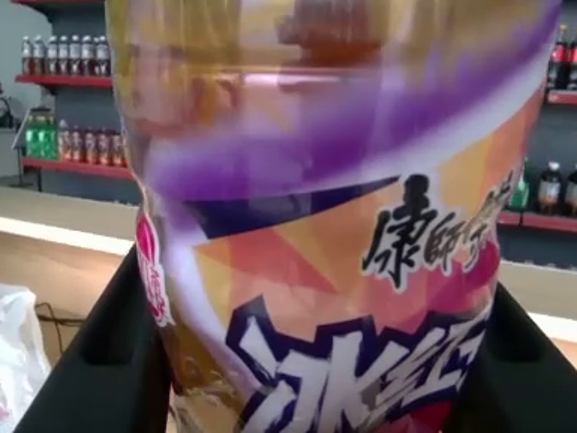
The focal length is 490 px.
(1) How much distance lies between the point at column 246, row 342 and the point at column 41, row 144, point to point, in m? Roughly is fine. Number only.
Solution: 2.29
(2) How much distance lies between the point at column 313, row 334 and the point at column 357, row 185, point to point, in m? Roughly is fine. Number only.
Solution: 0.02
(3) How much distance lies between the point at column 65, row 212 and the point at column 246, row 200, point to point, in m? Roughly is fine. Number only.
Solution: 0.64
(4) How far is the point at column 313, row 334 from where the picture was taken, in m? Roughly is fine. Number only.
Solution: 0.07
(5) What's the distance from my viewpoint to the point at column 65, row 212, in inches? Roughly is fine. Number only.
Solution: 25
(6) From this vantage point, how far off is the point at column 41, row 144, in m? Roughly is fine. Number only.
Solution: 2.07
